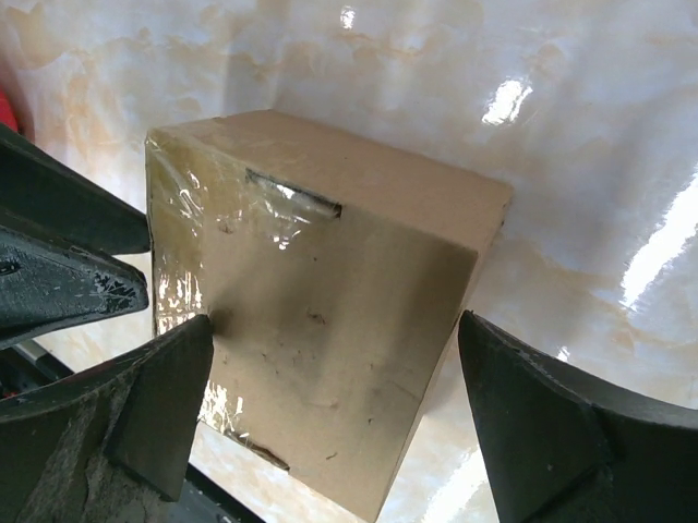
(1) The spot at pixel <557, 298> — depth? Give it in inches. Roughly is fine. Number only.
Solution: 6
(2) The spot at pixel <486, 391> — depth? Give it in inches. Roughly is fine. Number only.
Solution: 5
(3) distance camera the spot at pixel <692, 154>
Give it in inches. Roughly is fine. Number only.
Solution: 5
